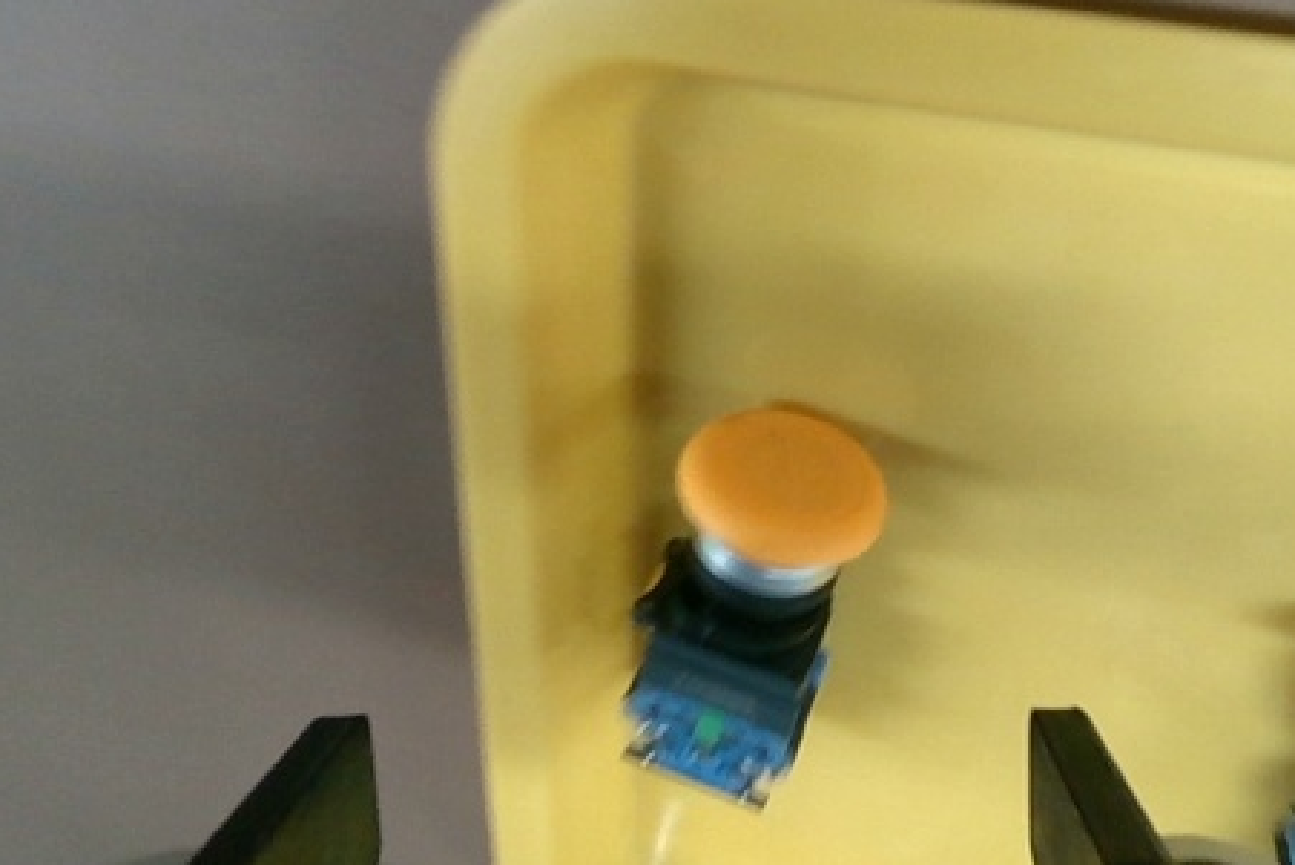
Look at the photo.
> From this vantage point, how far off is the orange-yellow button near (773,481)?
211mm
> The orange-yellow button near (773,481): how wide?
40mm
